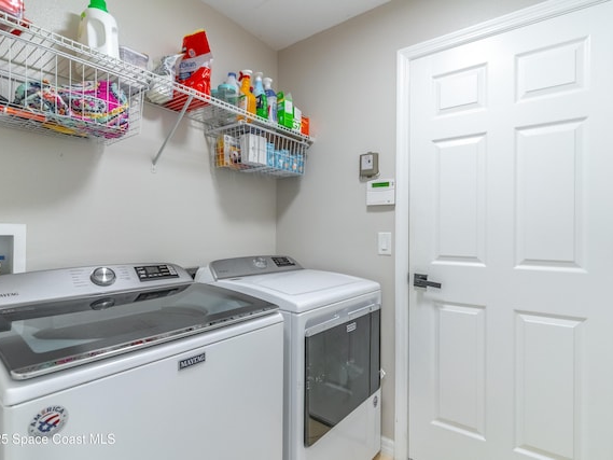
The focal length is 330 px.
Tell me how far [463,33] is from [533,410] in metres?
1.84

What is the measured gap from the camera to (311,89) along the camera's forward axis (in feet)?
7.28

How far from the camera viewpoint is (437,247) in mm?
1730

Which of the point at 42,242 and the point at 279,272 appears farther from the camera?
the point at 279,272

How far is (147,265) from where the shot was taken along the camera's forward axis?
146cm

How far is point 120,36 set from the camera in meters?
1.53

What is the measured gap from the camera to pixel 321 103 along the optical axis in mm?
2174

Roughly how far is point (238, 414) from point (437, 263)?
1.21 metres

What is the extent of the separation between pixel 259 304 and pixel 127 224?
2.64ft

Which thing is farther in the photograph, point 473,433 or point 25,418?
point 473,433

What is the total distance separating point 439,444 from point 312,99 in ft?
7.13

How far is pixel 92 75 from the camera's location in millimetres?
1390

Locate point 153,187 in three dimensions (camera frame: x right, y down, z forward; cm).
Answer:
(-77, -21, 167)

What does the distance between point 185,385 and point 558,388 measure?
1548mm

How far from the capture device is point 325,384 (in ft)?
4.76

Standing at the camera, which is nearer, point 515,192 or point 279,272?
point 515,192

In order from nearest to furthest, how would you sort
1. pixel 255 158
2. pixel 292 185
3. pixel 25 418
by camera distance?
pixel 25 418 → pixel 255 158 → pixel 292 185

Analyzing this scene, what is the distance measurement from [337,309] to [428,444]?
975 mm

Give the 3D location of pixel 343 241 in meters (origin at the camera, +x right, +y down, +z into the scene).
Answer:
(0.23, 0.07, 2.06)

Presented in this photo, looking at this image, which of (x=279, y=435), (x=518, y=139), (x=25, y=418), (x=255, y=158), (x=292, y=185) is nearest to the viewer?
(x=25, y=418)

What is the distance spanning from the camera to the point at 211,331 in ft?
3.36

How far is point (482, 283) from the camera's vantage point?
1.60 metres

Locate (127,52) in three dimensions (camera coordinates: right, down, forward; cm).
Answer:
(-73, -73, 136)
